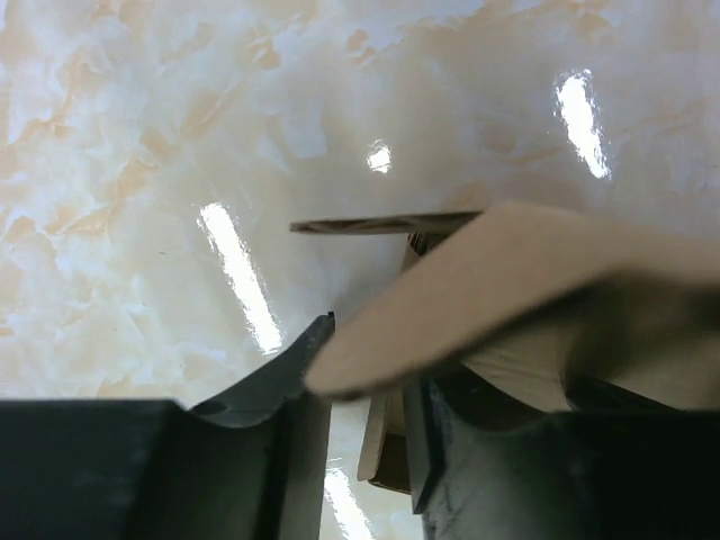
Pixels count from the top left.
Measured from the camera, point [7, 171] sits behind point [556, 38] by 31 mm.
